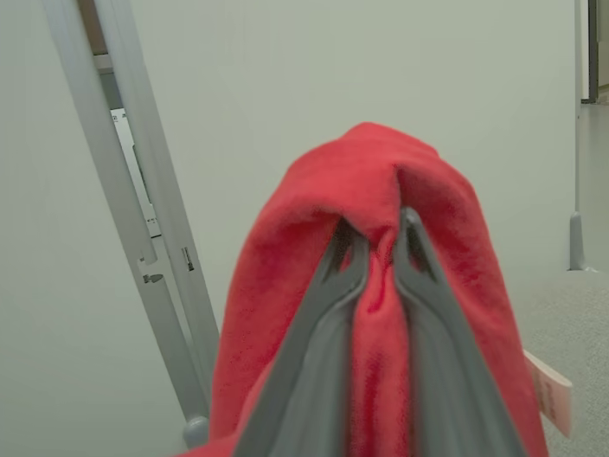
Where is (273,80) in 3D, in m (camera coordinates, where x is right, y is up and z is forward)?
(-0.044, 0.216, 0.614)

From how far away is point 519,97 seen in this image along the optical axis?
2.817 ft

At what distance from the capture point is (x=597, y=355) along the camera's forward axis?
439mm

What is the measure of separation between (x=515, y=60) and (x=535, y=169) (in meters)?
0.263

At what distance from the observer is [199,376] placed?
0.677 meters

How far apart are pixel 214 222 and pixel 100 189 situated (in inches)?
5.83

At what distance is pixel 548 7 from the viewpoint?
844 mm

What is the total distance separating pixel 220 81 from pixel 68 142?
197mm

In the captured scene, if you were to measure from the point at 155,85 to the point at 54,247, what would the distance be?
0.233 meters

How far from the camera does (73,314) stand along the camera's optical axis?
58.0 cm

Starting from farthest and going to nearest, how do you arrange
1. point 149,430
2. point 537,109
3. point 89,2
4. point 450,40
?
point 537,109
point 450,40
point 149,430
point 89,2

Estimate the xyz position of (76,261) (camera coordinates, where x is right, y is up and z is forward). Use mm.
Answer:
(-281, -40, 567)

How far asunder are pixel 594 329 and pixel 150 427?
622 millimetres

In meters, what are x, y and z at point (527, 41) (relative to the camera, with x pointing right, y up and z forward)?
(0.481, 0.408, 0.831)

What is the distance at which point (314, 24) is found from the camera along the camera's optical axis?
2.029ft

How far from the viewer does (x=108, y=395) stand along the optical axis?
2.041ft

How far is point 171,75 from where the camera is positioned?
0.557 meters

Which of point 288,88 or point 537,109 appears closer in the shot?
point 288,88

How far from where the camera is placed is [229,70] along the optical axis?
1.916ft

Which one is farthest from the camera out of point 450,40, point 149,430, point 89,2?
point 450,40

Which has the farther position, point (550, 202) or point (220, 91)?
point (550, 202)

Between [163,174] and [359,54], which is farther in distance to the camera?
[359,54]

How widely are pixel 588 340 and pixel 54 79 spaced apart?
69.5 cm
